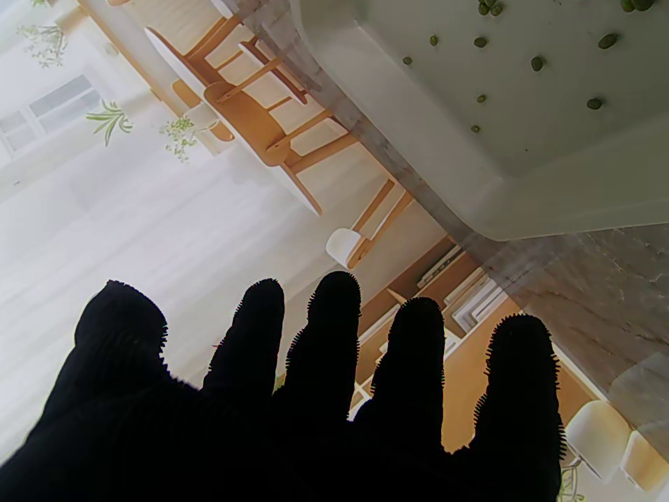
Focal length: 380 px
Operator: Please tell me the depth of the surface at (665,302) as seen from the camera.
Robot: approx. 261 millimeters
Operator: What's the 3D distance the surface at (156,266) to the surface at (405,247)?
Robot: approx. 323 millimeters
Operator: Is the surface at (382,100) farther from the camera than the surface at (156,266)? Reply YES or NO.
Robot: NO
Operator: What is the depth value of the surface at (405,247)?
Robot: approx. 513 millimeters
Operator: What is the depth value of the surface at (495,209)?
Robot: approx. 291 millimeters
Operator: The surface at (495,209) is how far from the surface at (620,63)?
Robot: approx. 133 millimeters
Operator: The surface at (620,63) closer than 400 millimeters to the lens? Reply YES or NO.
Robot: YES
Operator: From the camera, how far is the surface at (412,43)?
Robot: approx. 264 millimeters
